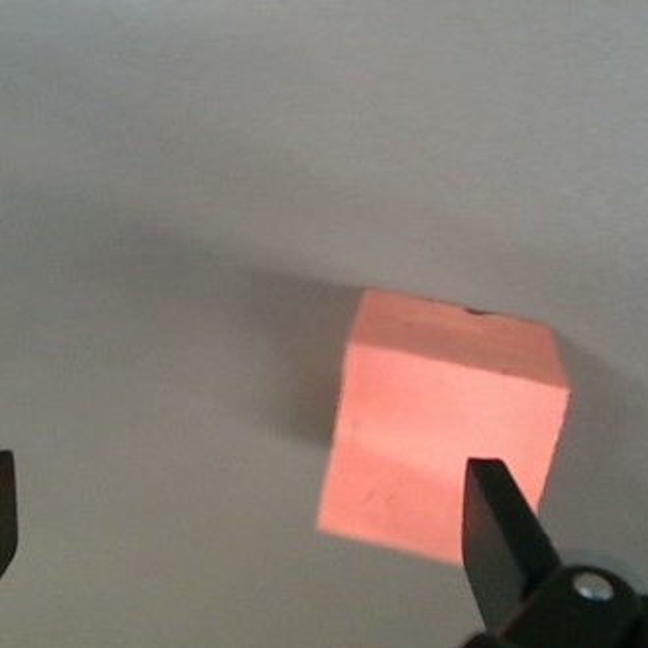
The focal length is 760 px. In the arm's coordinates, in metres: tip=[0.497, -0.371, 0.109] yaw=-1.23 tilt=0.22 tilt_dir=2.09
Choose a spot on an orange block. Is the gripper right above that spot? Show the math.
Orange block: at (450, 385)
Going straight down, the gripper lands at: (328, 346)
Error right in the image ≈ 0.044 m
Error up in the image ≈ 0.009 m (measured in the arm's xy plane; from this camera angle, the point appears below the landing spot)
Image right, in the arm's axes = (cos(yaw), sin(yaw)) = (cos(-1.23), sin(-1.23)) = (0.334, -0.942)
Image up, in the arm's axes = (-sin(yaw), cos(yaw)) = (0.942, 0.334)
Move = error right × image right + error up × image up = 0.044 × (0.334, -0.942) + 0.009 × (0.942, 0.334) = (0.023, -0.038) m
Goal = tip + move = (0.497, -0.371) + (0.023, -0.038) = (0.520, -0.409) m
Distance to move = √(0.023² + (-0.038)²) = 0.044 m
Lined up (within 0.02 m)? 0.044 ≥ 0.02, so no
